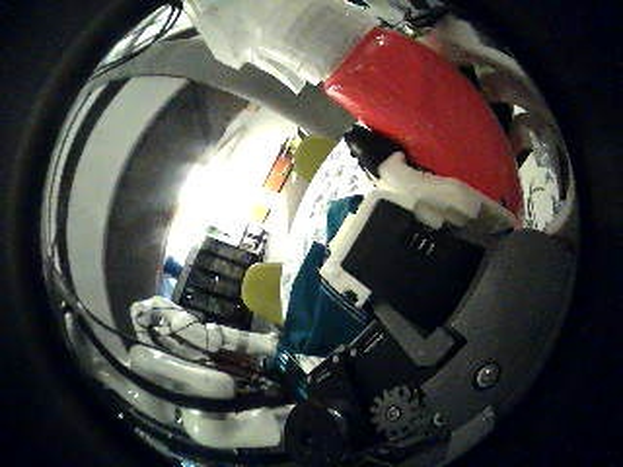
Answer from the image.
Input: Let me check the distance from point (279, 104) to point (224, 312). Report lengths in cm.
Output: 463.8 centimeters.
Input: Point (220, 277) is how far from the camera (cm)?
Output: 359.8 centimeters.
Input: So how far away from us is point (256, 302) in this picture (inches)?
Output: 41.8 inches.
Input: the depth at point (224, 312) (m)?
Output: 3.381 meters.
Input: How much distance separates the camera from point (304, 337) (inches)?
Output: 8.5 inches.
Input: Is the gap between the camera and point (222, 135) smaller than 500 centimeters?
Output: Yes.
